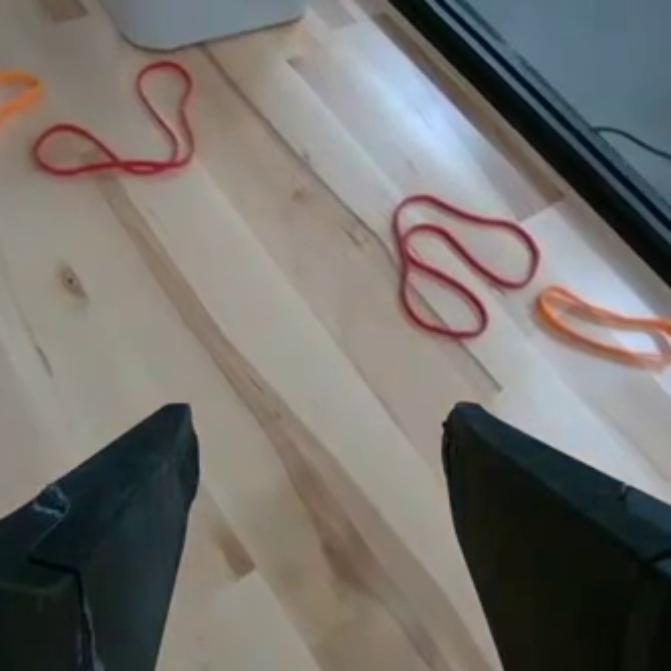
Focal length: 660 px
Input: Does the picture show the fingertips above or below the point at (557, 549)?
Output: above
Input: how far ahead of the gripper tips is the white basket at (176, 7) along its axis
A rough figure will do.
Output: ~30 centimeters
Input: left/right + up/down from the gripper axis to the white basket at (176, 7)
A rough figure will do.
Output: 6 centimeters to the left and 9 centimeters up
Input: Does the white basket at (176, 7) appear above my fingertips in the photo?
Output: yes
